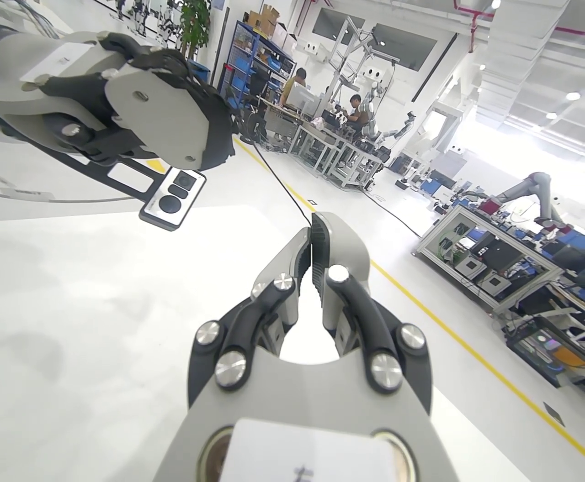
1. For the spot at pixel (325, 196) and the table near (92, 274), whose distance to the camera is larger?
the spot at pixel (325, 196)
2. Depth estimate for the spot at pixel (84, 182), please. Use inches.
51.6in
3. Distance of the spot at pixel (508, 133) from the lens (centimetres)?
498.9cm
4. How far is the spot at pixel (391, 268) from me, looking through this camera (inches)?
91.5in
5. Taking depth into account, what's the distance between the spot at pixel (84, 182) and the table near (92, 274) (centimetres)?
152.0cm
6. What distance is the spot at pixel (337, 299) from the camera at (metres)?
0.081m
